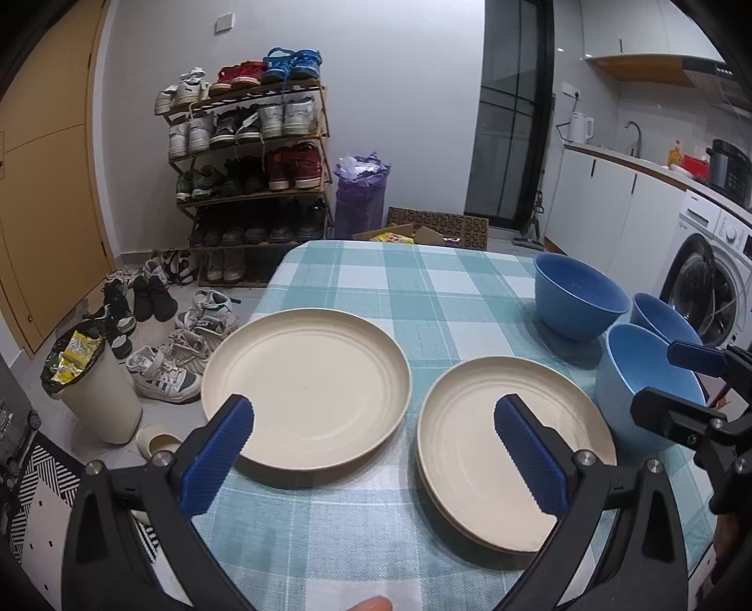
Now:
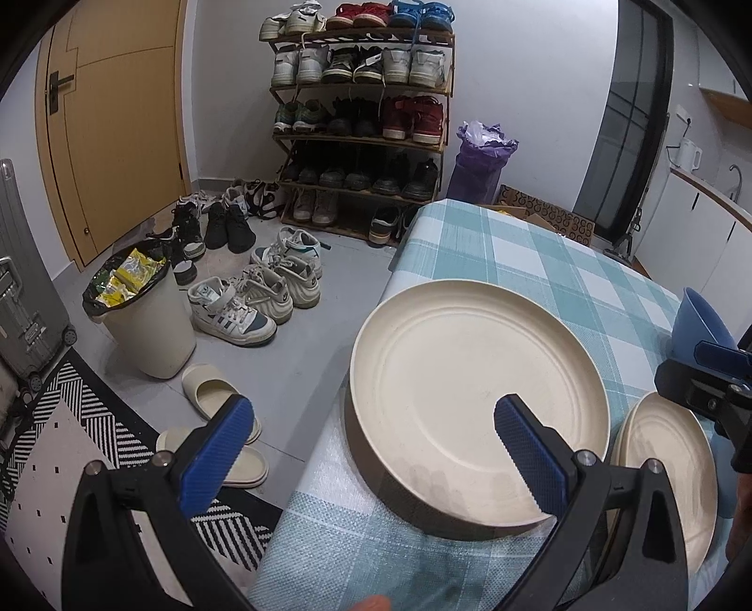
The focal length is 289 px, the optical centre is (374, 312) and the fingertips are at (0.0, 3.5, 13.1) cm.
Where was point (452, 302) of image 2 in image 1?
[283, 329]
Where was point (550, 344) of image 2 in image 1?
[366, 342]
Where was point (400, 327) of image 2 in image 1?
[241, 356]
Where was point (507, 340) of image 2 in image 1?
[329, 346]
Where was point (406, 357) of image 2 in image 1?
[246, 374]
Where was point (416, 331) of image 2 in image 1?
[252, 356]
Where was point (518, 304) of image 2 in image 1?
[337, 318]
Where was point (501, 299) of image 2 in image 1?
[322, 317]
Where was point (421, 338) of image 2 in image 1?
[258, 358]
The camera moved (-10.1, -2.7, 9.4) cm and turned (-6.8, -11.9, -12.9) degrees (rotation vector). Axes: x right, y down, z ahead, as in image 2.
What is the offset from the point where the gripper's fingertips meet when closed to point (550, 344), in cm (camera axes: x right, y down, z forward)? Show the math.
Same point in image 1: (366, 342)
Lens distortion: too large to triangulate
Depth ≈ 22.1 cm
Right of the camera ≈ 15.6 cm
Down from the camera ≈ 2.8 cm
From the fingertips = (right, down, depth) - fingertips = (15.6, 2.8, 22.1) - (0.0, 3.5, 13.1) = (15.6, -0.7, 9.0) cm
Between the fingers? no
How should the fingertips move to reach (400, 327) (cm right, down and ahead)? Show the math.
Same point in image 1: (241, 356)
Lens distortion: too large to triangulate
Depth ≈ 21.5 cm
Right of the camera = (x - centre x) · depth / focal length = (400 - 374) · 21.5 / 289 = 1.9 cm
Down from the camera = (y - centre y) · depth / focal length = (327 - 312) · 21.5 / 289 = 1.1 cm
From the fingertips = (right, down, depth) - fingertips = (1.9, 1.1, 21.5) - (0.0, 3.5, 13.1) = (1.9, -2.4, 8.4) cm
Between the fingers? no
